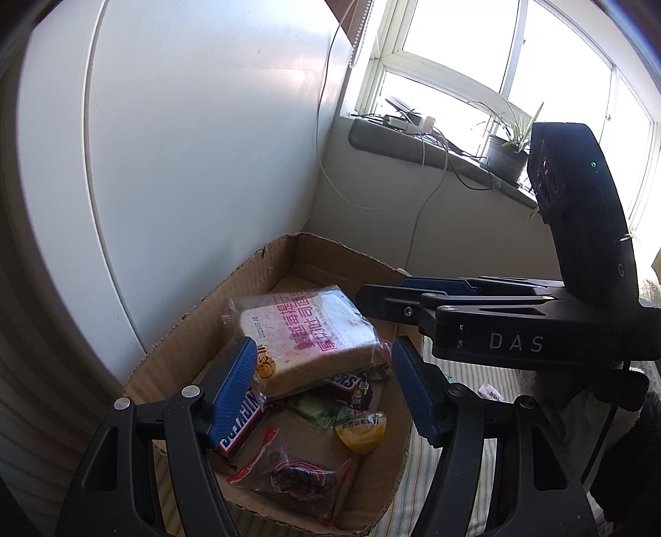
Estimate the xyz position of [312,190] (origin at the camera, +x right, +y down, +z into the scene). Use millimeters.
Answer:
(-34, -217, 630)

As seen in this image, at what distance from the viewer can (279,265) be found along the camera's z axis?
0.29 m

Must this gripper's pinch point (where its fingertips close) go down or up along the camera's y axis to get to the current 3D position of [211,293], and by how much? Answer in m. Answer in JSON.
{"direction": "up", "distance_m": 0.020}

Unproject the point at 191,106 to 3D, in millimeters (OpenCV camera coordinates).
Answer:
(-92, -115, 128)

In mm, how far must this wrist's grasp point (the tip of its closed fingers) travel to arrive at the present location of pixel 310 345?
55

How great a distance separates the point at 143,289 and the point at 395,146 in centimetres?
61.6

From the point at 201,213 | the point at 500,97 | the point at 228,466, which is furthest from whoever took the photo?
the point at 500,97

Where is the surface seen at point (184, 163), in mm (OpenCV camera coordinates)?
(-102, -81, 151)

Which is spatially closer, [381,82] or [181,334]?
[181,334]

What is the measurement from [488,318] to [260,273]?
221 millimetres

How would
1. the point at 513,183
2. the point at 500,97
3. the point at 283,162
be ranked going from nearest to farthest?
the point at 283,162, the point at 513,183, the point at 500,97

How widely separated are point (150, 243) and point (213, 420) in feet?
0.45

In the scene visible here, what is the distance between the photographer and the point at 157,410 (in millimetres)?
64

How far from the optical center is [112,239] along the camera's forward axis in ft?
0.35

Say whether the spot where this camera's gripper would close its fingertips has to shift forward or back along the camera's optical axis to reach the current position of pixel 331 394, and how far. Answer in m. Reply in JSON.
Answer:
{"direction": "forward", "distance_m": 0.066}

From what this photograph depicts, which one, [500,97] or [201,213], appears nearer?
[201,213]

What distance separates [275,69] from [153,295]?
254mm

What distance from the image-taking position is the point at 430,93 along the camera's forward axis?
3.285ft

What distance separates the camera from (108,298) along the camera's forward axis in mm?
110

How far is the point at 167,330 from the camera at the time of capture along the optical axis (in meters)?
0.19

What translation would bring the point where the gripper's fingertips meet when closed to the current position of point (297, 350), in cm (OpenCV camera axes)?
(-2.0, 1.9, 4.4)

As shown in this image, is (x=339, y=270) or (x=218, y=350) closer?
(x=218, y=350)

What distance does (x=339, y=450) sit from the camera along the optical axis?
162mm

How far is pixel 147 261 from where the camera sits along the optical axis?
0.15 meters

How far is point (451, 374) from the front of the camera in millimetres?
253

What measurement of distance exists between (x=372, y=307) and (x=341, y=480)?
11.8 cm

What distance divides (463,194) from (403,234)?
20.8 cm
